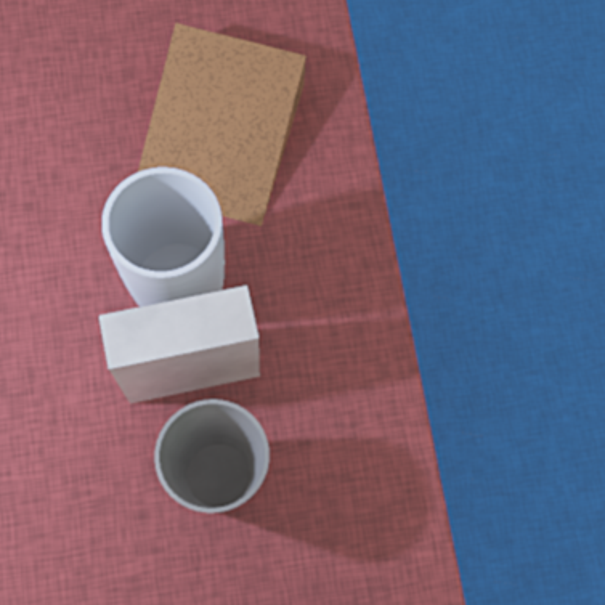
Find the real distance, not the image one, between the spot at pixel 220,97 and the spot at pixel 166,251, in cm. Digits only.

16

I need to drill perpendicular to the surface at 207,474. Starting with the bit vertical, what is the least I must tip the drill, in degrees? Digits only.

0

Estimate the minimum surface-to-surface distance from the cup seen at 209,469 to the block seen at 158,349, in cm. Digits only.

4

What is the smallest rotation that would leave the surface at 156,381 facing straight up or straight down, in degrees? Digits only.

90

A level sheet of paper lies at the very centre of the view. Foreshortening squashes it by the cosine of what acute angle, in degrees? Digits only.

19

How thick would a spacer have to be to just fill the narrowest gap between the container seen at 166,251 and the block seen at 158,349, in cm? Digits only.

1

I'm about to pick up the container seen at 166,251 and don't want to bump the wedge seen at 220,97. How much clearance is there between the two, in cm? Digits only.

4

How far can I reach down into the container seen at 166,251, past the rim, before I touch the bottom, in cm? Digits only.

13

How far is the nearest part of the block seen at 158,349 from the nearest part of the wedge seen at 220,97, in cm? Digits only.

10

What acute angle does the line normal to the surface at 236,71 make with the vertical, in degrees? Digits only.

18

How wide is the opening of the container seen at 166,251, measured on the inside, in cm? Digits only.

8

